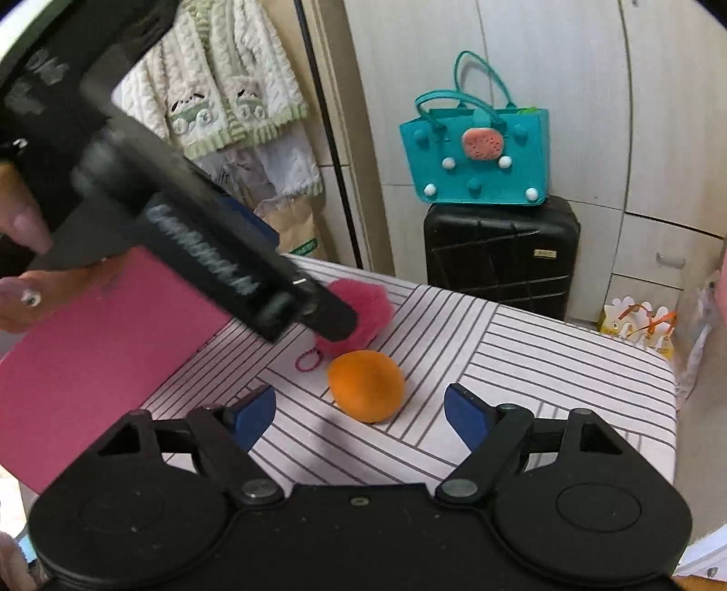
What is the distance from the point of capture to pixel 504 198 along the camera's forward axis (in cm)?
65.2

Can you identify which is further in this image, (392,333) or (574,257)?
(574,257)

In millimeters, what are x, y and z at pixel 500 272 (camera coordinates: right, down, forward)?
(313, -94, 700)

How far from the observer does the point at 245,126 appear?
0.881 metres

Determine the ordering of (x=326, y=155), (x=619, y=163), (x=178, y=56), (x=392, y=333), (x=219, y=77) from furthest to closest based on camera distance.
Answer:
(x=326, y=155), (x=219, y=77), (x=178, y=56), (x=619, y=163), (x=392, y=333)

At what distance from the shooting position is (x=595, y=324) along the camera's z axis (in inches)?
34.45

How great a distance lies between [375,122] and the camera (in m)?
0.848

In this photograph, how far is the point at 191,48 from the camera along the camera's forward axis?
2.152ft

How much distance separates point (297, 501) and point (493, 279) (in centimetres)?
74.4

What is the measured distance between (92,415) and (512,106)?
92.1 centimetres

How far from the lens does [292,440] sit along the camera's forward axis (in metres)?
0.193

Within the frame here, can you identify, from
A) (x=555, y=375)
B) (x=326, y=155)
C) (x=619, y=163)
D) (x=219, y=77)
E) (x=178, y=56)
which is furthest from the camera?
(x=326, y=155)

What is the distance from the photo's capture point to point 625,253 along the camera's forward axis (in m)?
0.696

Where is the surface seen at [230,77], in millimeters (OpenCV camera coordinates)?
(-387, -719, 789)

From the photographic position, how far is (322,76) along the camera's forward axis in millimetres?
923

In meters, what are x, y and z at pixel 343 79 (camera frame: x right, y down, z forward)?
(-0.051, -0.790, 0.942)

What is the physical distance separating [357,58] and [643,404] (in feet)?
3.201

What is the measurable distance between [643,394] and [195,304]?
348mm

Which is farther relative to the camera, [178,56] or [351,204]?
[351,204]

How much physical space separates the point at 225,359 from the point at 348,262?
1171 millimetres

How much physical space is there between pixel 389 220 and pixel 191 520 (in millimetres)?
1062

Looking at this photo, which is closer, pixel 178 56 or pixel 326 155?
pixel 178 56

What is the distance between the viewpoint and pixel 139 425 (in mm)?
73
